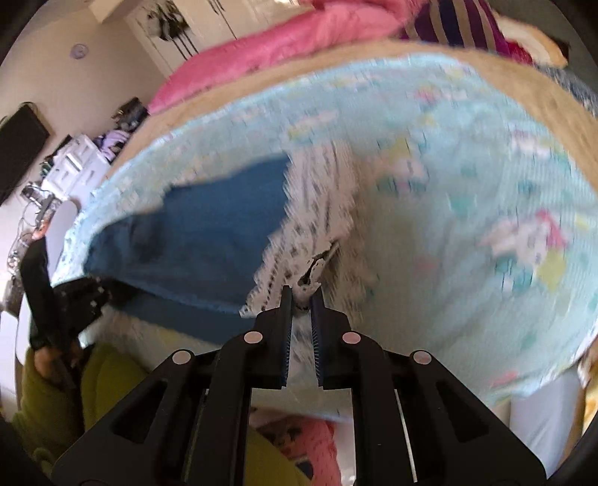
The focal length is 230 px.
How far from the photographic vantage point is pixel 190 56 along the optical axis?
229.7cm

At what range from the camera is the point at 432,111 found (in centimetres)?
24.8

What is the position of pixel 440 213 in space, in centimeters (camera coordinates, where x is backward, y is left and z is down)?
(-17.1, -12.3, -2.1)

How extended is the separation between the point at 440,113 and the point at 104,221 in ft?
2.67

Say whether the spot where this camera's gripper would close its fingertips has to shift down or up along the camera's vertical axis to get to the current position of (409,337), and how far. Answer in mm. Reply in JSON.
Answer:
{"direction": "down", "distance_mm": 32}

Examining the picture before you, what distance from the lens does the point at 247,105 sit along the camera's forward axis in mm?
482

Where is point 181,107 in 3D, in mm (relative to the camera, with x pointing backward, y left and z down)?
(-869, 565, -629)

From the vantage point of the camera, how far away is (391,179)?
0.21m

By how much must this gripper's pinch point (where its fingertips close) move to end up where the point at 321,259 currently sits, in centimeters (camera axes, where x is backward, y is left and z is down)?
(-2.1, -1.4, -2.3)

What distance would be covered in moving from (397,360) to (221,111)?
654 mm

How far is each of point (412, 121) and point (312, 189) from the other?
189mm

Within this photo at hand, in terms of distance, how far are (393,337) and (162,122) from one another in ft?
3.88

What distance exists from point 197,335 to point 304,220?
0.495 feet

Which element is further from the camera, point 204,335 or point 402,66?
point 402,66

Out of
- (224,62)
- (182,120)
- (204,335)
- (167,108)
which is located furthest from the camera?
(167,108)

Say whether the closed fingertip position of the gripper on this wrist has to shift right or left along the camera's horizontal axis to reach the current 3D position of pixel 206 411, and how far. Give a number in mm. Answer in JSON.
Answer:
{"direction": "left", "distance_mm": 25}

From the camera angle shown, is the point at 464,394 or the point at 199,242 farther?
the point at 199,242

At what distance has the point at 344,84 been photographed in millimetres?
377

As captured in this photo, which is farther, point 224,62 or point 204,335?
point 224,62

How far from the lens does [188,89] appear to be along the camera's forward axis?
0.90m

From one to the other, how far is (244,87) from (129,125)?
6.722 ft

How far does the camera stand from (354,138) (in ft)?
0.89

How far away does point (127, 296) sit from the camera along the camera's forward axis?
0.25m

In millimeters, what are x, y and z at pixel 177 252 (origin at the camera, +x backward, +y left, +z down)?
(-240, 140, 16)

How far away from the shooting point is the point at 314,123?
1.058 ft

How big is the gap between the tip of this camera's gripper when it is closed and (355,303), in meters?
0.05

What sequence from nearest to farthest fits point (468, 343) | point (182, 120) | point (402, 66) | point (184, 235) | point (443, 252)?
point (468, 343), point (443, 252), point (184, 235), point (402, 66), point (182, 120)
